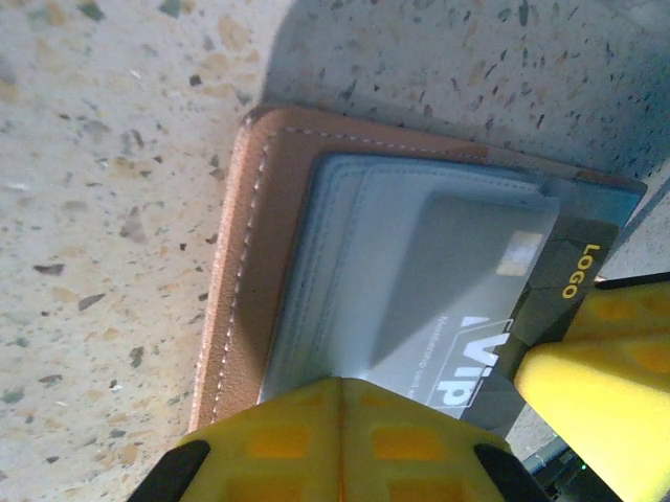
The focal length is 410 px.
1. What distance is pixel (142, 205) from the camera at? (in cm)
roughly 5.7 cm
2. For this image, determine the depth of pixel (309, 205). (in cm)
roughly 6.6 cm
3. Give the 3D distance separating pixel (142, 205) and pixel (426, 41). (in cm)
roughly 5.4 cm
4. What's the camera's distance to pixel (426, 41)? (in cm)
roughly 7.0 cm
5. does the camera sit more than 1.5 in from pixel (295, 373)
yes
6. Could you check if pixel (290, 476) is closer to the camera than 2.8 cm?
no
